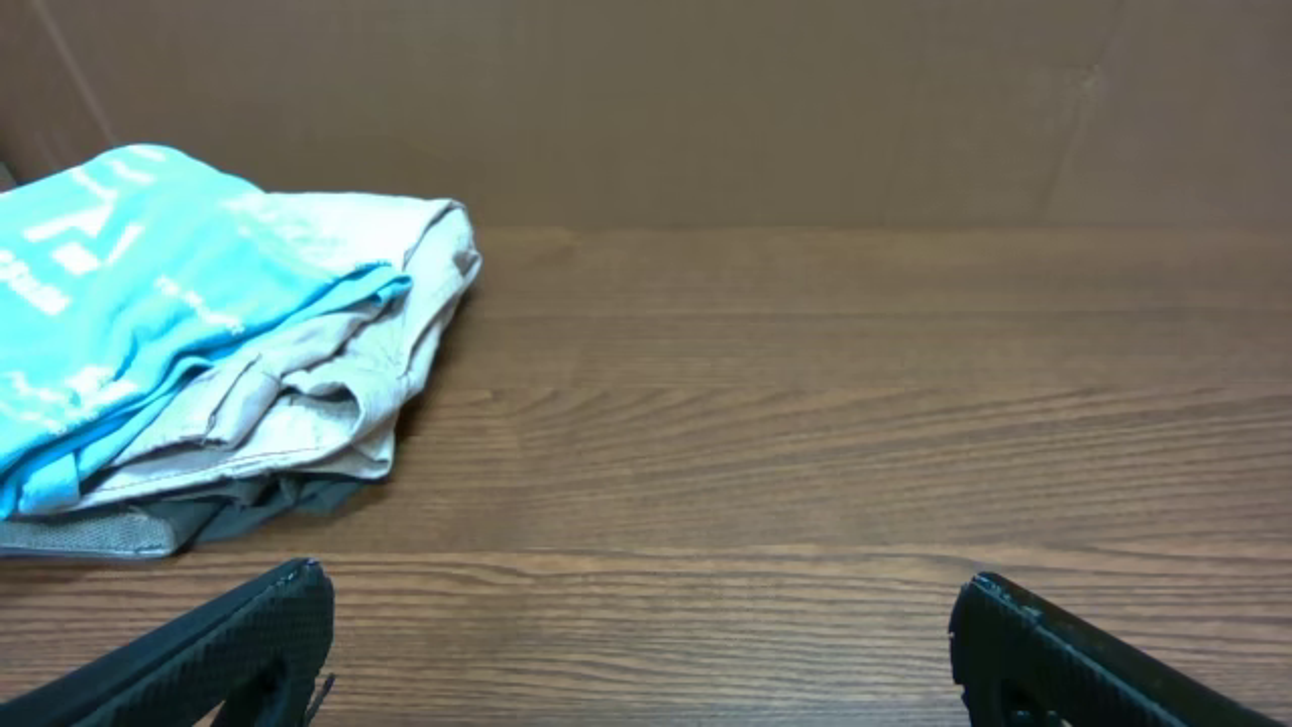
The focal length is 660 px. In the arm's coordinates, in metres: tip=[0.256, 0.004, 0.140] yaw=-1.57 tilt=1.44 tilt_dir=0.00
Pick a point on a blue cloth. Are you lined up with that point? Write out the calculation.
Blue cloth: pixel (158, 269)
Spot straight below the gripper: below the picture
Offset right in the picture ~ -0.245 m
Offset up in the picture ~ 0.238 m
Picture right, in the arm's axes = (cos(yaw), sin(yaw)) = (cos(-1.57), sin(-1.57)) = (0.001, -1.000)
Picture up, in the arm's axes = (-sin(yaw), cos(yaw)) = (1.000, 0.001)
Move = offset right * picture right + offset up * picture up = -0.245 * (0.001, -1.000) + 0.238 * (1.000, 0.001) = (0.238, 0.245) m
Goal = tip + move = (0.256, 0.004) + (0.238, 0.245) = (0.494, 0.249) m
Length of the move = sqrt(0.238**2 + 0.245**2) = 0.342 m
Lined up (within 0.02 m)? 0.342 >= 0.02, so no
